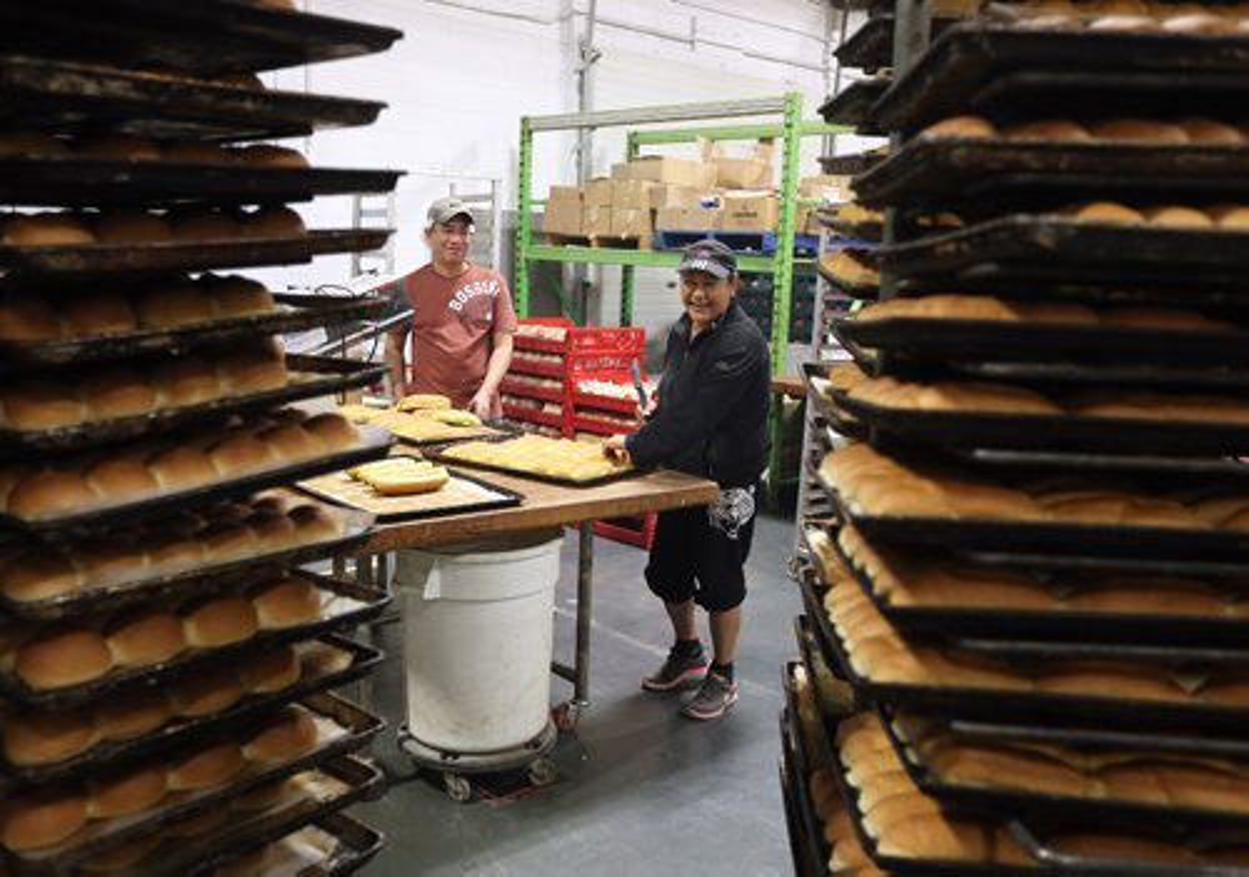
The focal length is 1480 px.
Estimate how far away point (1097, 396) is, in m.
2.629
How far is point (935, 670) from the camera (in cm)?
262.7
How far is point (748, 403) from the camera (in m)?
4.944
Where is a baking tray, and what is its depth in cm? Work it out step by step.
Location: (415, 505)
Opposite edges: (301, 488), (523, 498)
Apparent size = √((523 - 301)² + (498 - 488)²) = 222 px
Physical size ≈ 63.7 cm
Depth = focal length · physical size / apparent size = 1480 · 63.7 / 222 = 424.7 cm
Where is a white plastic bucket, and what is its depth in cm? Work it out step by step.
Location: (478, 640)
Opposite edges: (465, 750), (490, 540)
Apparent size = √((490 - 465)² + (750 - 540)²) = 211 px
Physical size ≈ 62.4 cm
Depth = focal length · physical size / apparent size = 1480 · 62.4 / 211 = 437.7 cm
